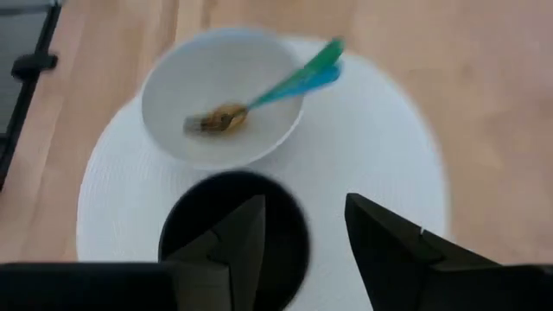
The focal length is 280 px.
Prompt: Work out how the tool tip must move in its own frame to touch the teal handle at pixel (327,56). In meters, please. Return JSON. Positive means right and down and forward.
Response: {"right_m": 0.028, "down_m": -0.053, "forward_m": 0.136}

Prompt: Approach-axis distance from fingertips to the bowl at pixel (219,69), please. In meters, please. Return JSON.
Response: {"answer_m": 0.196}

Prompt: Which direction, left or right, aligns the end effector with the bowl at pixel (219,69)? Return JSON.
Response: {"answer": "left"}

